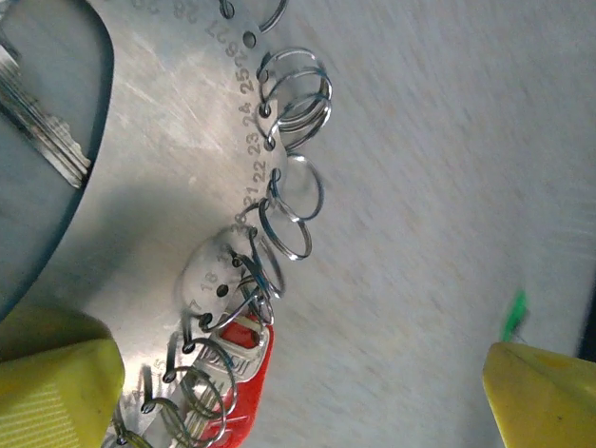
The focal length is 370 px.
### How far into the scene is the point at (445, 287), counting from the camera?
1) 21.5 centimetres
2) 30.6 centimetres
1

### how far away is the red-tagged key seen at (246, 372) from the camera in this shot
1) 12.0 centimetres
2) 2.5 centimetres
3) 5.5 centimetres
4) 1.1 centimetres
1

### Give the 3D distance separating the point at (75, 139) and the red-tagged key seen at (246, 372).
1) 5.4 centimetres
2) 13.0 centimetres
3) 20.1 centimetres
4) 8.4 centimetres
4

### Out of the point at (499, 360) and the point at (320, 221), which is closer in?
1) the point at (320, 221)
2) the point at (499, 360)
2

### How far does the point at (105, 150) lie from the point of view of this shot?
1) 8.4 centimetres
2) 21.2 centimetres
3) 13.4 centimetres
1

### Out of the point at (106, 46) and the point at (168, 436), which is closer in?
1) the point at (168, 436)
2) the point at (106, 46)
2

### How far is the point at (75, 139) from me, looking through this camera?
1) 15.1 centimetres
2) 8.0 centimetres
2

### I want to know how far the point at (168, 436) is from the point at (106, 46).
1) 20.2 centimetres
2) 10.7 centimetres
2

